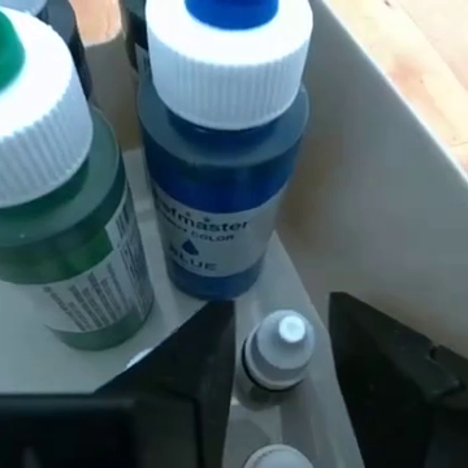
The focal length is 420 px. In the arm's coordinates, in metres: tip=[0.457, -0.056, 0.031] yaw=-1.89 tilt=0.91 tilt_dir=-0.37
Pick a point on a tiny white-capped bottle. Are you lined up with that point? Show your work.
Tiny white-capped bottle: pixel (281, 341)
Spot straight below the gripper: (283, 307)
Error right in the image ~ -0.001 m
Error up in the image ~ -0.010 m
Image right, in the arm's axes = (cos(yaw), sin(yaw)) = (cos(-1.89), sin(-1.89)) = (-0.314, -0.949)
Image up, in the arm's axes = (-sin(yaw), cos(yaw)) = (0.949, -0.314)
Move = error right * image right + error up * image up = -0.001 * (-0.314, -0.949) + (-0.010) * (0.949, -0.314) = (-0.009, 0.004) m
Target = tip + move = (0.457, -0.056) + (-0.009, 0.004) = (0.448, -0.052) m
Distance to move = sqrt((-0.009)**2 + 0.004**2) = 0.010 m
Lined up (within 0.02 m)? 0.010 < 0.02, so yes
